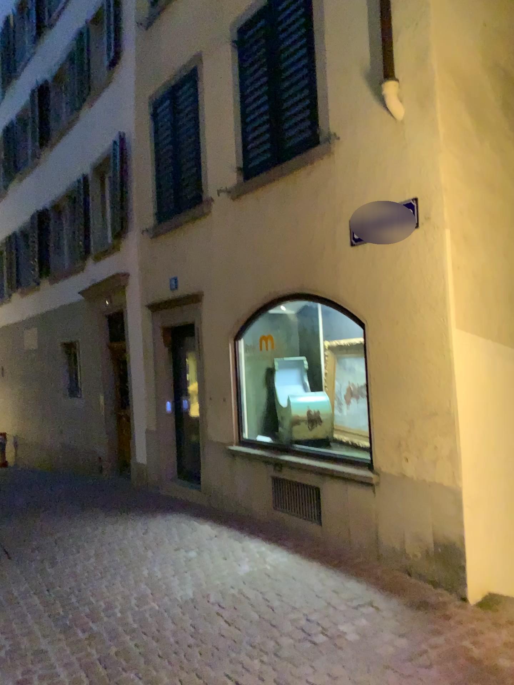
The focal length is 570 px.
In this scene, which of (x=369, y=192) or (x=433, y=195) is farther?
(x=369, y=192)

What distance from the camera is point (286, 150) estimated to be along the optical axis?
5.00 meters

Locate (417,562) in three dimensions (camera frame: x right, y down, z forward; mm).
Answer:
(1093, 1534, 3832)

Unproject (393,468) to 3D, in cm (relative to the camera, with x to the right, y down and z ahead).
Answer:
(99, 95, 406)

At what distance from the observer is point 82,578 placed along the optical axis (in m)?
4.45

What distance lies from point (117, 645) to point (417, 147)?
144 inches

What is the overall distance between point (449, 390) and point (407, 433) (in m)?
0.47

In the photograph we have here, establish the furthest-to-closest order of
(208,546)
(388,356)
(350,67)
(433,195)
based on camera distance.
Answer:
1. (208,546)
2. (350,67)
3. (388,356)
4. (433,195)

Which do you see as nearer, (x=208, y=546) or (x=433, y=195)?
(x=433, y=195)

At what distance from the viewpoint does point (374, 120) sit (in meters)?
4.19

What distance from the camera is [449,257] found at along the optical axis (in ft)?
12.8

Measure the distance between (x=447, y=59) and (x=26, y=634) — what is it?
4.67m

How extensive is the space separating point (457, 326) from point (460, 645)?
190cm

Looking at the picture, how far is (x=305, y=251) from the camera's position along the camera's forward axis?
4836mm

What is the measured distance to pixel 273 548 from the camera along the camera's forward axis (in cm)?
477

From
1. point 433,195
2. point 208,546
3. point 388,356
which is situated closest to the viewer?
point 433,195

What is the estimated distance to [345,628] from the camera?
3271 millimetres

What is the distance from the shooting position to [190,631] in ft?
11.1

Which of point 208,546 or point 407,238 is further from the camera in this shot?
point 208,546

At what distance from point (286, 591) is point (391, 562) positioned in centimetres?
79

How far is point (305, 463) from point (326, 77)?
320 cm

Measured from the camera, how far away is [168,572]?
14.3ft

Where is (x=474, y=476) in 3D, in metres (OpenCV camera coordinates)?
(1.40, 0.91, 3.65)
